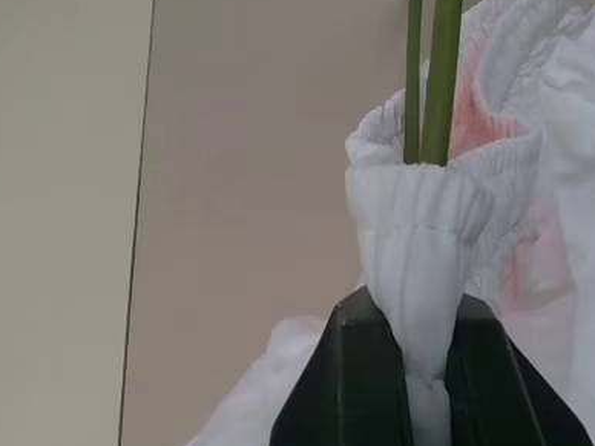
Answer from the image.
| distance from camera to the spot at pixel (137, 394) (mm) | 295 |
| estimated depth of the spot at pixel (571, 429) (mm) | 61 |
| the spot at pixel (98, 386) range from camera (mm) | 305 |
| depth to the spot at pixel (485, 443) (mm) | 59 |
